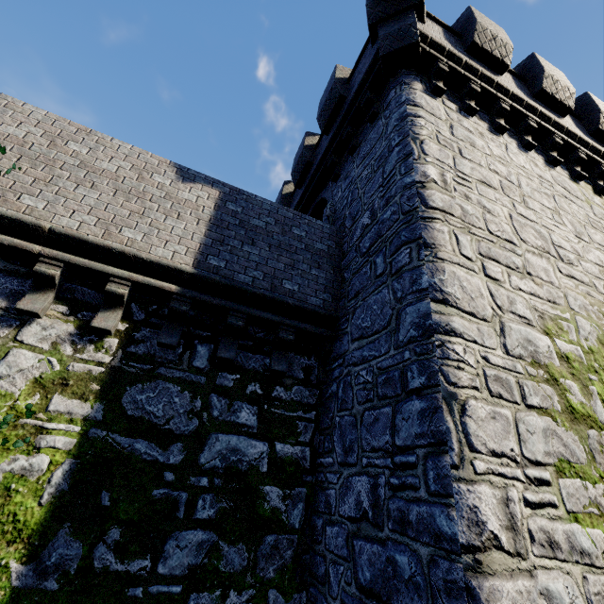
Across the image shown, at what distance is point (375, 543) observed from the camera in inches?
136

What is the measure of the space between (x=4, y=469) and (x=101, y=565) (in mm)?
1720

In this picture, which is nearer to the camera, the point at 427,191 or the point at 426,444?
the point at 426,444

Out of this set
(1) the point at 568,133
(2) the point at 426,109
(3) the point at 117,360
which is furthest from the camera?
(1) the point at 568,133

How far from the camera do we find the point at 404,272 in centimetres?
450

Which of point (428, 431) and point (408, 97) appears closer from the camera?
point (428, 431)

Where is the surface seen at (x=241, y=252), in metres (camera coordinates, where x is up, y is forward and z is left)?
(0.99, 6.05, 1.22)

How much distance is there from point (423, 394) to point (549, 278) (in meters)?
3.72

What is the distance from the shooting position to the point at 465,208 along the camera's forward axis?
5.23 metres

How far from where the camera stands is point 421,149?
568 centimetres

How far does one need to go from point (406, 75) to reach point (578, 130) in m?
6.23

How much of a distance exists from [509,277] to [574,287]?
1.84 m

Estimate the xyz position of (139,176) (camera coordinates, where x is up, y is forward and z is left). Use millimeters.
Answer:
(2471, 5922, 3192)

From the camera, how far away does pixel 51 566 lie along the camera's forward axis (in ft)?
11.8

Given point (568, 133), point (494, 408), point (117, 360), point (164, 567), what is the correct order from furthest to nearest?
point (568, 133) > point (117, 360) > point (164, 567) > point (494, 408)

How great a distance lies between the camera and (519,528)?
284 cm

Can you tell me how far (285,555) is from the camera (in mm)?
4539

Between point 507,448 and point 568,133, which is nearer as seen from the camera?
point 507,448

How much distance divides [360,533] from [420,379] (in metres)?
2.07

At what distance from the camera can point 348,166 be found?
8703mm

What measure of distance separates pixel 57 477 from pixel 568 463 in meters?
6.30

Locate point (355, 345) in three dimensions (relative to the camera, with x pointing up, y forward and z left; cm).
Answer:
(-76, 525, -93)

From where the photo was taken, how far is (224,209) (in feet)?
20.9
